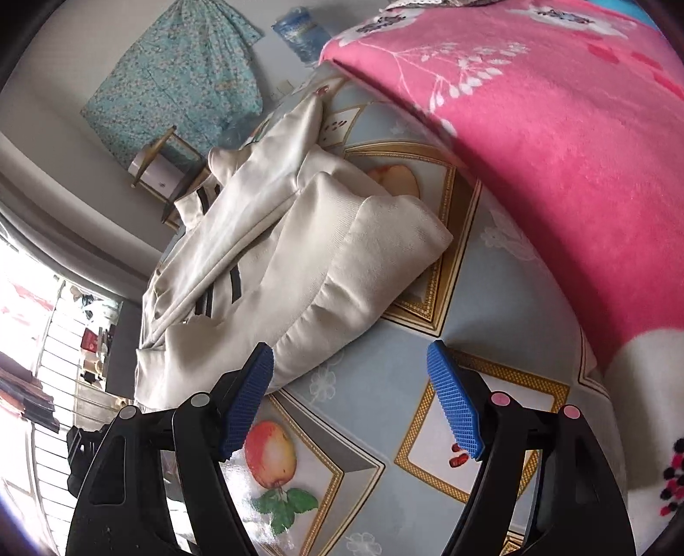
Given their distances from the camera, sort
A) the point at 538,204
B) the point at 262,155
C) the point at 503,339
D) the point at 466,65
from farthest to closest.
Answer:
the point at 262,155, the point at 466,65, the point at 538,204, the point at 503,339

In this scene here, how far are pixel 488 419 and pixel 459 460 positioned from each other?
5.0 centimetres

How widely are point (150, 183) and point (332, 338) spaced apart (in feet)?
6.332

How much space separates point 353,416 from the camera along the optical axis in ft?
0.450

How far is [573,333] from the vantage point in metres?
0.087

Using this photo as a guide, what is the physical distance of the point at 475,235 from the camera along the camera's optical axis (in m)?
0.130

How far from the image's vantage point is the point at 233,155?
1.294ft

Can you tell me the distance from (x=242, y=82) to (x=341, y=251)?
191.3 cm

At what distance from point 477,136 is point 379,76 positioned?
0.224m

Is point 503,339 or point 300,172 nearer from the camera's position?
point 503,339

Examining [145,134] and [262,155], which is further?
[145,134]

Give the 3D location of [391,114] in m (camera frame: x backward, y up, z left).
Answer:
(-0.222, 0.160, -0.047)

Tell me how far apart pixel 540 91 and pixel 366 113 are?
17.5 centimetres

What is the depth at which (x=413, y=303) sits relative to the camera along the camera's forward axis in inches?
5.40

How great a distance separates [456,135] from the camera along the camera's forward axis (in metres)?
0.187

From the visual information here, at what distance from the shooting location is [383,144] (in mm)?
202

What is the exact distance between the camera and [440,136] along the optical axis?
20.5 cm

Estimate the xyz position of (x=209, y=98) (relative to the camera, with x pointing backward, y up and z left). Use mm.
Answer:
(-1352, 1233, 923)

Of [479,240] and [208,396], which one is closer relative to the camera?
[208,396]

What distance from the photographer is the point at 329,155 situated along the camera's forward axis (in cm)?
21.7

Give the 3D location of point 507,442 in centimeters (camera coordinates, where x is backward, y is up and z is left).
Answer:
(-5.1, -4.4, -4.4)

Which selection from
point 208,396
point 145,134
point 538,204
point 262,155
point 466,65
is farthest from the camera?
point 145,134

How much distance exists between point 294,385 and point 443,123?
0.249 meters
